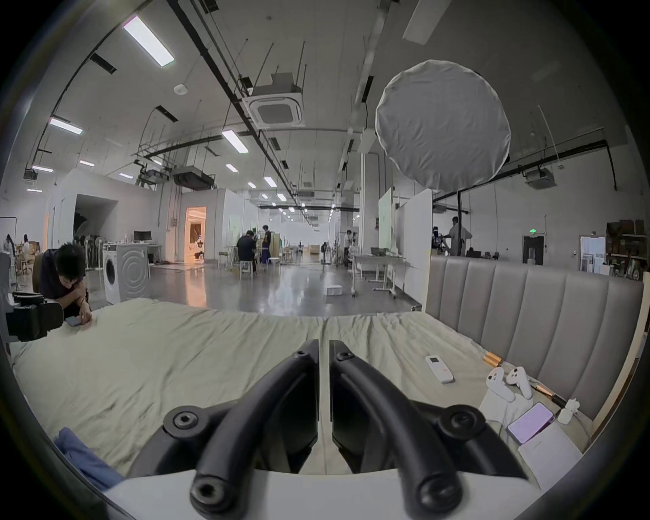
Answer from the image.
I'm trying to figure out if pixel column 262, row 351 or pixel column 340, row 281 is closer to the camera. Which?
pixel column 262, row 351
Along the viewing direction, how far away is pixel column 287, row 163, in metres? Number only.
7.61
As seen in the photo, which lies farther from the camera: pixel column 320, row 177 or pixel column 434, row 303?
pixel column 320, row 177
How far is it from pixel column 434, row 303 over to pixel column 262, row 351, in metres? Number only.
0.90
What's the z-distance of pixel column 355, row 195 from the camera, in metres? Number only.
7.41
